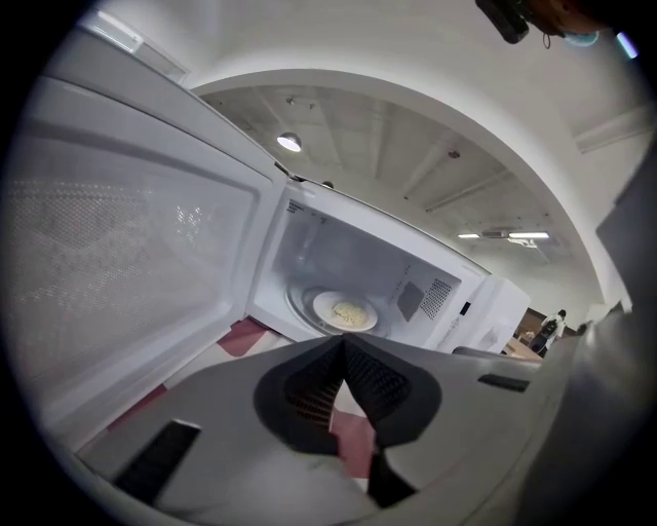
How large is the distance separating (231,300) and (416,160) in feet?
11.70

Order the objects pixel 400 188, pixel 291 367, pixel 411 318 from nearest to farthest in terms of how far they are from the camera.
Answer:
1. pixel 291 367
2. pixel 411 318
3. pixel 400 188

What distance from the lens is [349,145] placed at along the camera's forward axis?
9.744ft

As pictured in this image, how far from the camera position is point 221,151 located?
3.28 inches

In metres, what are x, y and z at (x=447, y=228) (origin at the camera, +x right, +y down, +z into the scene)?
(3.540, -1.010, 4.244)

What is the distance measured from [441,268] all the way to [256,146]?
0.25 m

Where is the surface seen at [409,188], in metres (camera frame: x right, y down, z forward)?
(1.936, -1.890, 3.635)

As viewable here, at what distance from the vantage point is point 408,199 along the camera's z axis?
4.20 meters

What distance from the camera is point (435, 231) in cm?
433.2

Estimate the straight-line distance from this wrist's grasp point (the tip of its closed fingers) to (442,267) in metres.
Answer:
0.16

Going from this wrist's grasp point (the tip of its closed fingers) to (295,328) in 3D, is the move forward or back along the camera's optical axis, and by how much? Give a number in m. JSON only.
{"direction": "forward", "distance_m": 0.121}

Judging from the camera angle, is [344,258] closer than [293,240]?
No

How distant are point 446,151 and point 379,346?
3186 mm

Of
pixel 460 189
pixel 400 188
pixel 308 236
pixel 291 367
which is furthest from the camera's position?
pixel 400 188

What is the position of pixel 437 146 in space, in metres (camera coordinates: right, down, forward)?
(1.683, -1.875, 1.923)

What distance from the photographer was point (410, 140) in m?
2.12

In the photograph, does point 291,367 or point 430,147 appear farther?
point 430,147

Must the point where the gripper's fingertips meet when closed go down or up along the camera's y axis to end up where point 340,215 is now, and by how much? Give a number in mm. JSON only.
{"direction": "up", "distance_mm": 112}

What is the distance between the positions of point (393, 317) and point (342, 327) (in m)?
0.17

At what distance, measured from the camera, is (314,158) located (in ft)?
13.15

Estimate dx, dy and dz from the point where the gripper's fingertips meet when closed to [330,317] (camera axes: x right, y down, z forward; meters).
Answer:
(-0.017, 0.049, 0.154)

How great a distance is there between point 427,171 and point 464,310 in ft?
11.73

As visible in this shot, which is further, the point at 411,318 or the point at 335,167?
the point at 335,167

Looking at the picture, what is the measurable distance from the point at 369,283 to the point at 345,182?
4.47 metres

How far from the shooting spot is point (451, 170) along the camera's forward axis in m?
2.25

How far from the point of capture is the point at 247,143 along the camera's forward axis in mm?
101

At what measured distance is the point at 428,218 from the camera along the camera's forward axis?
4263 mm
